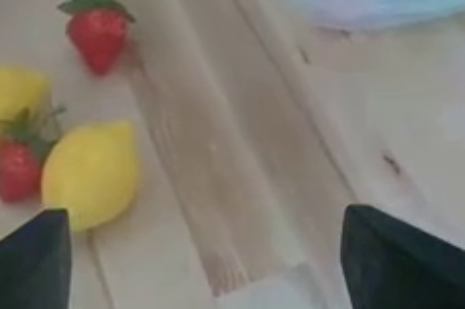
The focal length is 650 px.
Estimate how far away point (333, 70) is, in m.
0.34
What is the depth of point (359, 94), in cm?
33.1
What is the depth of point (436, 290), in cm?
7.7
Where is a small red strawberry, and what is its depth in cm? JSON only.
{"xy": [97, 26], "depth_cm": 34.9}
